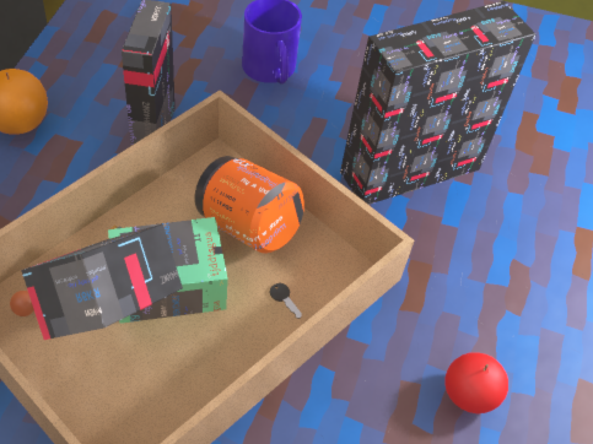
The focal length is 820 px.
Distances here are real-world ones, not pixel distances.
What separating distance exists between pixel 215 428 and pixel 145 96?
0.38 m

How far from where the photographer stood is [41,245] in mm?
890

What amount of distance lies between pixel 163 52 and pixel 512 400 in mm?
532

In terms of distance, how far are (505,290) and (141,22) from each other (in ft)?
1.64

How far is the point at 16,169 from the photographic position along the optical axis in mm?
977

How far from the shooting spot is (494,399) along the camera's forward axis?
80.7 cm

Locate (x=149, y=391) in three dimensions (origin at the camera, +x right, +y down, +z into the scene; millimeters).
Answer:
(-149, 172, 816)

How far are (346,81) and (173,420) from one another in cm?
53.5

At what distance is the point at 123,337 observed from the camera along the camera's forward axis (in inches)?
33.44

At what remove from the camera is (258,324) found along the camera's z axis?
0.88 meters

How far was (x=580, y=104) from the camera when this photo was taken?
1129 mm

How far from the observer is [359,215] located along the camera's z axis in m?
0.91

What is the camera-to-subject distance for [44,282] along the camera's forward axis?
0.70m

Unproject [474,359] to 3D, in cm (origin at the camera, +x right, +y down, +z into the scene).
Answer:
(17.2, 13.5, 81.9)

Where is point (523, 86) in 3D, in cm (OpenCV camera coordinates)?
(30.2, -18.2, 114.2)

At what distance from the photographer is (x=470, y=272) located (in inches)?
37.28
